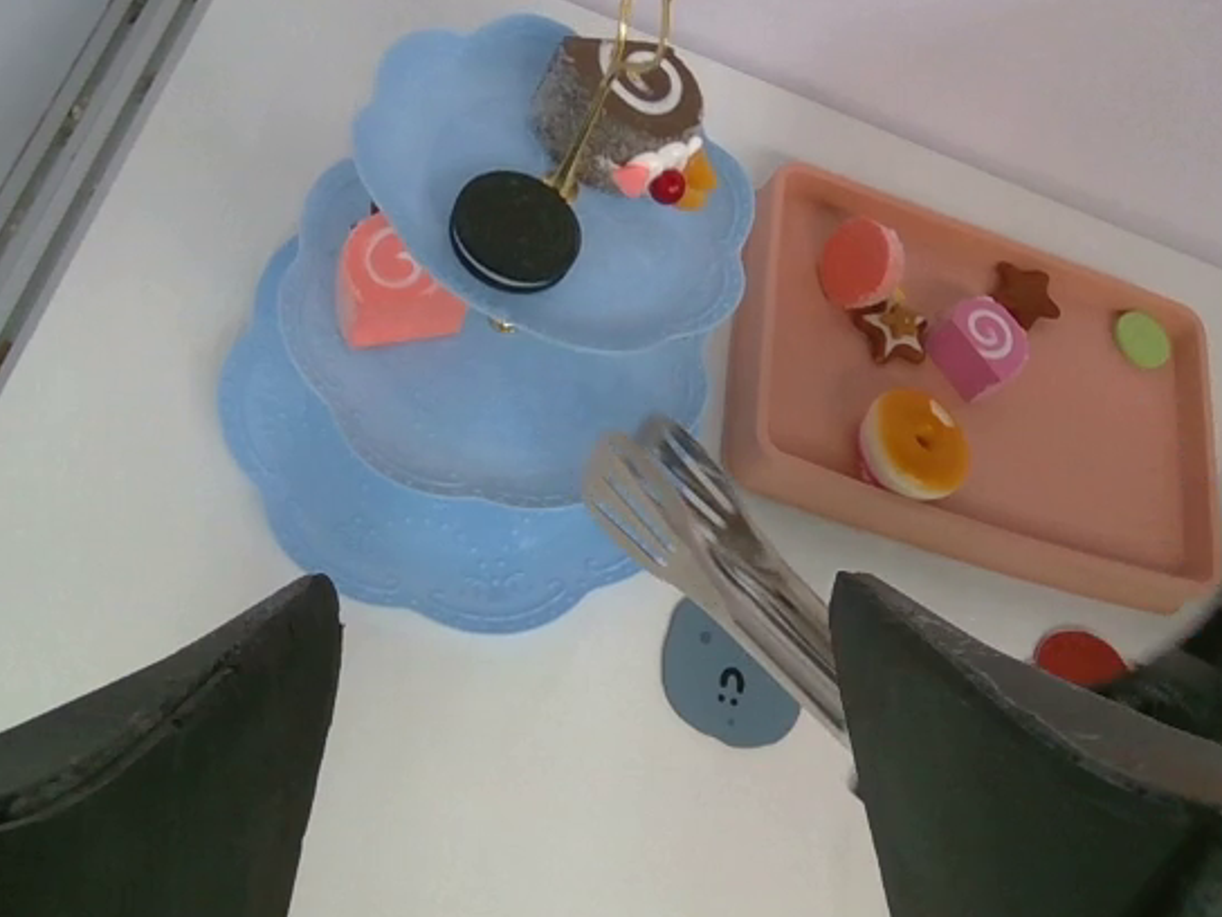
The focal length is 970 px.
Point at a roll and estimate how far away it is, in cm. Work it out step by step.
Location: (982, 347)
Edges: (948, 308), (1005, 380)
Apparent span = sqrt((1005 - 948)^2 + (380 - 308)^2) = 92 px
True span: about 5.8 cm
Depth = focal length * true span / apparent span = 970 * 5.8 / 92 = 61.2 cm
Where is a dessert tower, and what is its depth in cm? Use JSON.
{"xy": [380, 533], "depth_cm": 49.8}
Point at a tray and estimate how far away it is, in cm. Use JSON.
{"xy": [1077, 500], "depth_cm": 63.0}
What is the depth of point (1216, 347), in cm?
74.7
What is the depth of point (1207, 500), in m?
0.64
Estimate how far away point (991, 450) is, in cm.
62.4
